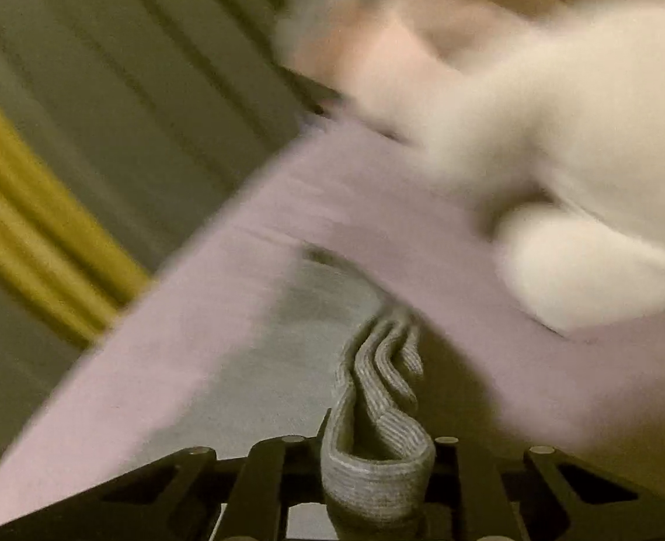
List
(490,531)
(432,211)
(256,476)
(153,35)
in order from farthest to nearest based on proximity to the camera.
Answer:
(153,35), (432,211), (256,476), (490,531)

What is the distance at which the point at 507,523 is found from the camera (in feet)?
0.186

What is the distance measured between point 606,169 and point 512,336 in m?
0.091

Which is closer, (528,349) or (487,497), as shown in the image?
(487,497)

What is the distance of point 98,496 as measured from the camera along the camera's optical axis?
0.065 meters

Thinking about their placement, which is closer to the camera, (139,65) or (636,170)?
(636,170)

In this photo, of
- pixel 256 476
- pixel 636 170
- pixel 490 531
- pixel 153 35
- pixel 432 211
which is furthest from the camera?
pixel 153 35

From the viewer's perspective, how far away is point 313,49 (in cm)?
38.8

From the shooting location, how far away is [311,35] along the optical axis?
38.2 centimetres

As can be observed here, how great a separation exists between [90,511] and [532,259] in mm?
180

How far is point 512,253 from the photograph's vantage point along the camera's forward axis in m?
0.189

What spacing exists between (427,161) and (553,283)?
7.7 centimetres

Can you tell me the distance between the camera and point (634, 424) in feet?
0.443

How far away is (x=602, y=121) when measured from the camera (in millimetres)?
136

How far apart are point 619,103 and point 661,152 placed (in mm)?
24

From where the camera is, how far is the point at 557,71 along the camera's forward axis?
0.465 feet

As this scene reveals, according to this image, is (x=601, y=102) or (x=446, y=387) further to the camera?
(x=446, y=387)

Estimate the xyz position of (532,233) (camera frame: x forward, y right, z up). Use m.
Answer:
(0.178, 0.087, 0.018)

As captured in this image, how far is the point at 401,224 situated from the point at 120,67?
1.008 m

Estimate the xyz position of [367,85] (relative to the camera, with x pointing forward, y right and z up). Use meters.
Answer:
(0.349, 0.027, 0.158)

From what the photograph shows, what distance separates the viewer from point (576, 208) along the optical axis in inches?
6.69

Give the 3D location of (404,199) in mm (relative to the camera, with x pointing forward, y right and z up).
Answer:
(317, 52, 53)
